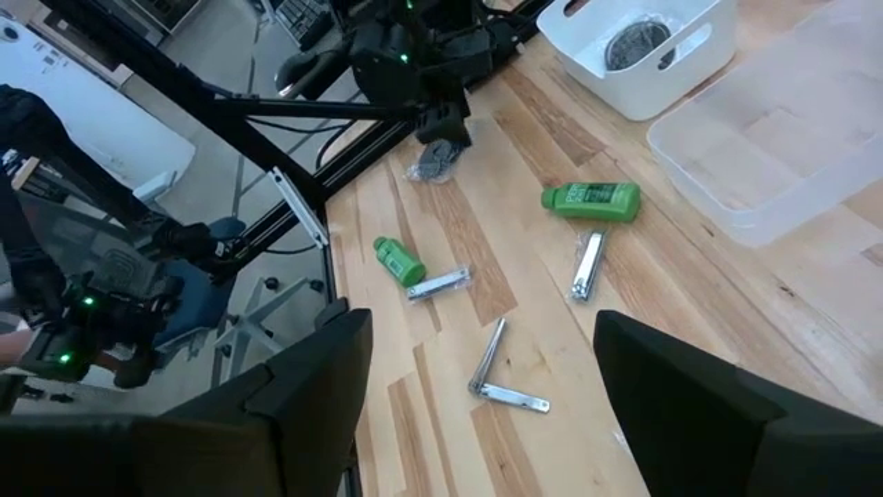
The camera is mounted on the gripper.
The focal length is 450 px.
Question: Should a gripper that must stay clear of the small green bottle located at column 403, row 264 avoid moving left from the green cap located at column 547, row 199, as seen by the camera?
Answer: yes

Question: If you number the objects in this photo along a horizontal line so that the green cap located at column 547, row 199 gets a smaller number than the small green bottle located at column 403, row 264, do you start counting from the right or left?
Answer: right

